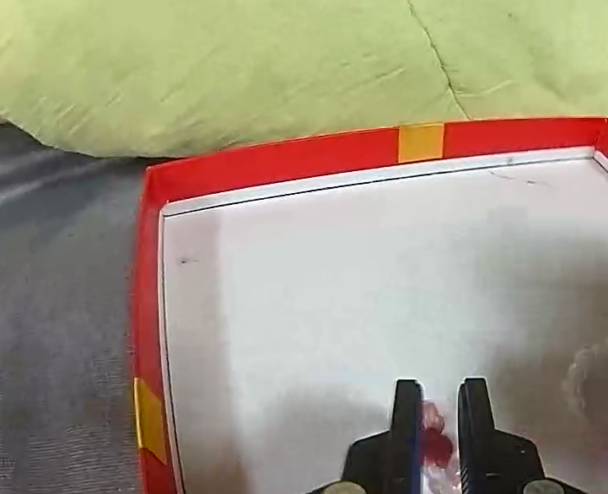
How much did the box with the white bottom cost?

I can't tell from the photo.

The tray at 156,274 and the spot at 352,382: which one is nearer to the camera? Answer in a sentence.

The spot at 352,382 is closer to the camera.

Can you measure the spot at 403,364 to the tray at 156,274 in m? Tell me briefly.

roughly 0.110 m

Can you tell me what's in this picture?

A black two-fingered gripper is over a shallow white-bottomed box with red and yellow edges, with a small pink and red object between its fingers and green and grey fabric around the box.

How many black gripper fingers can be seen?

Two black gripper fingers can be seen.

